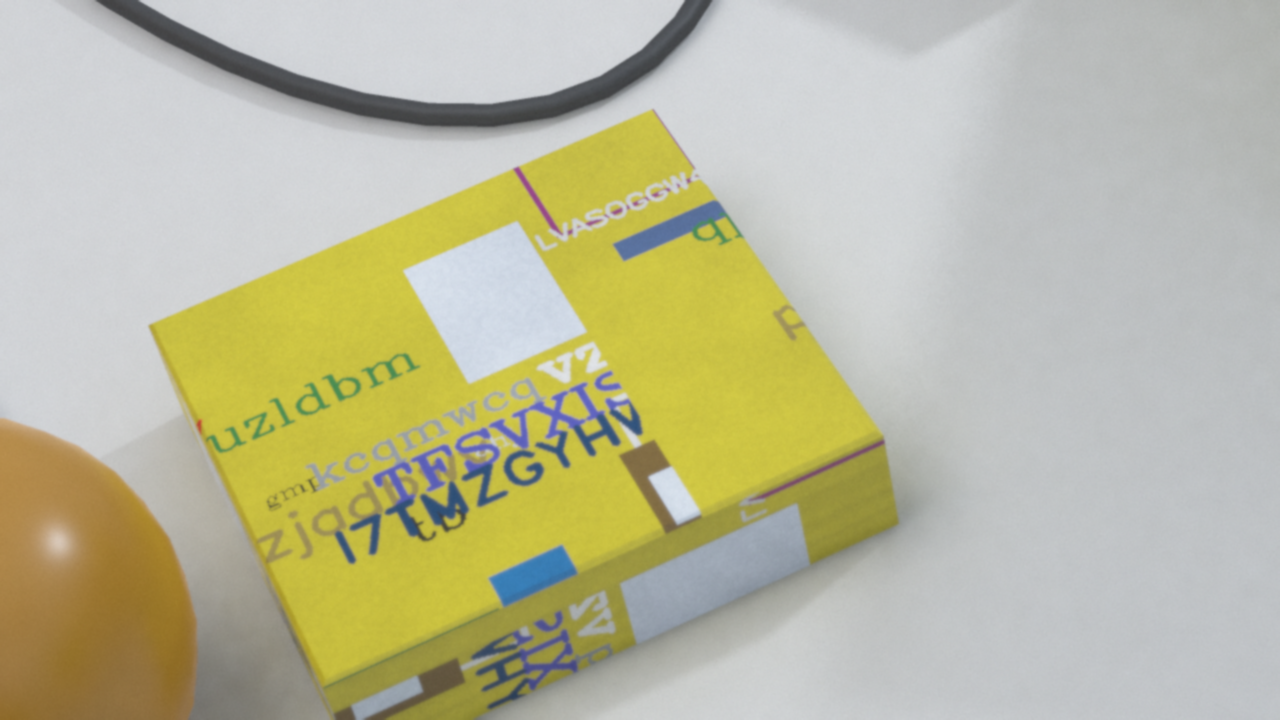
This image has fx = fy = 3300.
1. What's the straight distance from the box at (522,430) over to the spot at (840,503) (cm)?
5 cm
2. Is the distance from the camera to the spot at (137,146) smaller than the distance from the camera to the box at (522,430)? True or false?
False
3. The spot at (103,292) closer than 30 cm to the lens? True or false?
False
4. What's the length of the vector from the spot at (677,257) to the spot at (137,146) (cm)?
12 cm
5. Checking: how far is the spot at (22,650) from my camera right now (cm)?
44 cm
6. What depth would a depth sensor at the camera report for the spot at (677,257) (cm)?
51 cm
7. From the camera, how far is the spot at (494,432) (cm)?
50 cm
